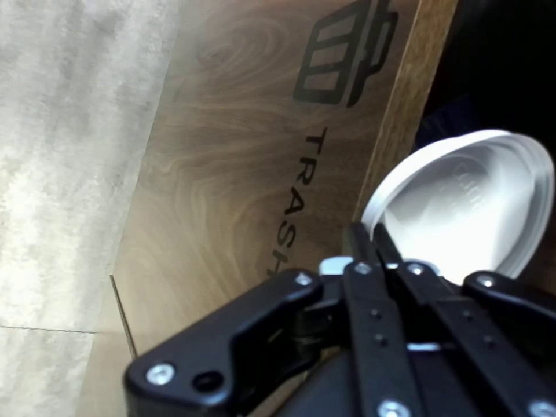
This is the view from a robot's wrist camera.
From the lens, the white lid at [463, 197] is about 7.0 inches away.
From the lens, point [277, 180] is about 9.6 inches away.
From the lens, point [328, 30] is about 9.1 inches away.
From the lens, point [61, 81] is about 25.3 inches away.
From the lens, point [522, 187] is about 7.0 inches away.
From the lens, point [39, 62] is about 24.6 inches away.
